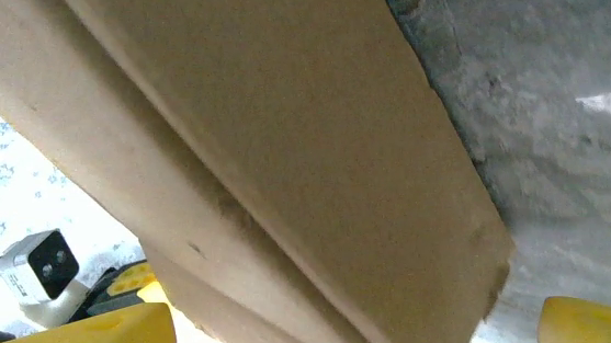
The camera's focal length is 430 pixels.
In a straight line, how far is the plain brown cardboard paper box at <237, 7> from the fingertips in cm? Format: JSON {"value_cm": 6.8}
